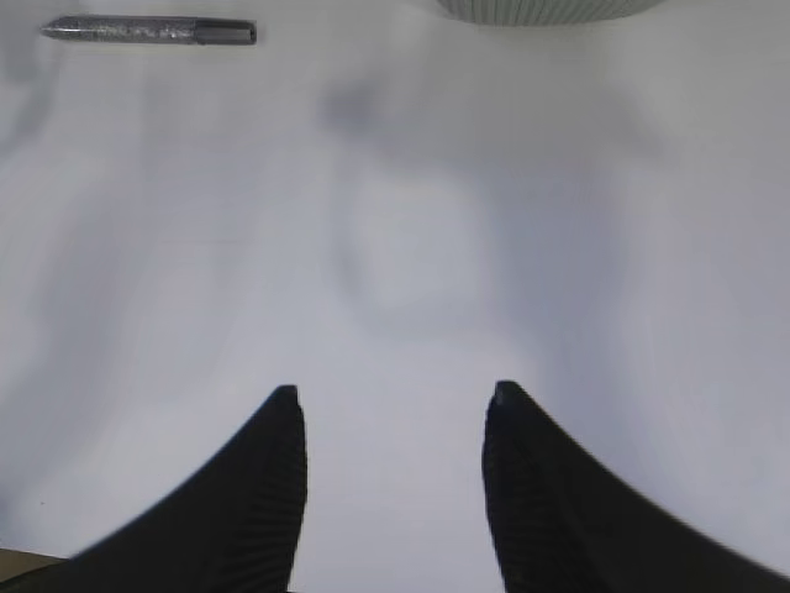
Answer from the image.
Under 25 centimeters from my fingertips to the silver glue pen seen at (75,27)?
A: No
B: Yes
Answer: A
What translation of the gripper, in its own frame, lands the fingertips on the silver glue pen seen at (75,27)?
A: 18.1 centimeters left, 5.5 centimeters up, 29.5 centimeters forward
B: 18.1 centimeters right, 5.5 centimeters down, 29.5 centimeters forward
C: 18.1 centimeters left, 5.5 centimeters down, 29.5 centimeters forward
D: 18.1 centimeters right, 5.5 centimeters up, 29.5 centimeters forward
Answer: A
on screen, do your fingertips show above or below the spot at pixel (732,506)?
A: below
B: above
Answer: B
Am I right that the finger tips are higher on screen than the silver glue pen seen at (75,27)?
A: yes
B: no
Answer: B
